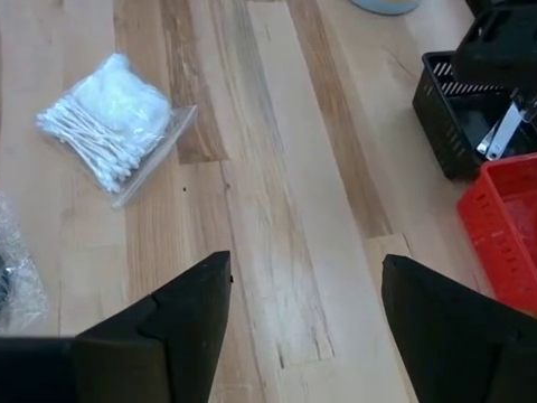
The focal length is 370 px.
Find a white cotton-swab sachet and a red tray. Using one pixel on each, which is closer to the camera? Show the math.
White cotton-swab sachet: pixel (113, 119), depth ~ 27.7 cm
Red tray: pixel (514, 234), depth ~ 24.8 cm
Depths: 24.8 < 27.7
Answer: red tray
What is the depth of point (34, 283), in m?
0.240
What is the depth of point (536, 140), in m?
0.357
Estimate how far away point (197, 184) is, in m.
0.287
